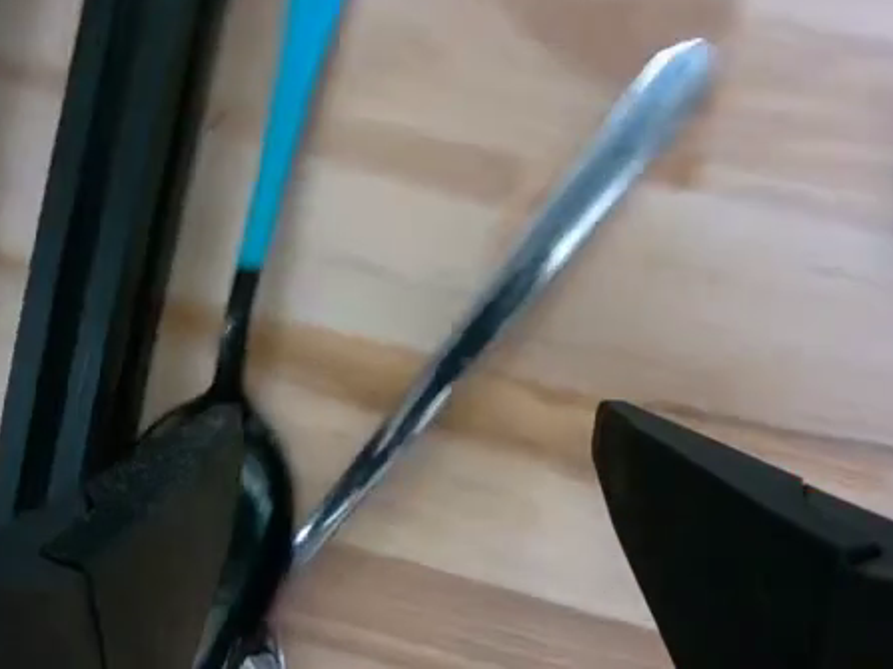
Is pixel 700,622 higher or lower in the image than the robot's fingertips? lower
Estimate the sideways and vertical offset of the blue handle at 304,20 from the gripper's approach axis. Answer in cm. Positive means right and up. (-2.2, 6.7)
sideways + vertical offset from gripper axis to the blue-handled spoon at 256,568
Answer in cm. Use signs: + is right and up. (-3.1, -3.5)
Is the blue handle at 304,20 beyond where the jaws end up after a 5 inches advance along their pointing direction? no
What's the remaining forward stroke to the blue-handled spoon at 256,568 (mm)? 6
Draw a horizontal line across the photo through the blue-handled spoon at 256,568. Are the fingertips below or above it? above
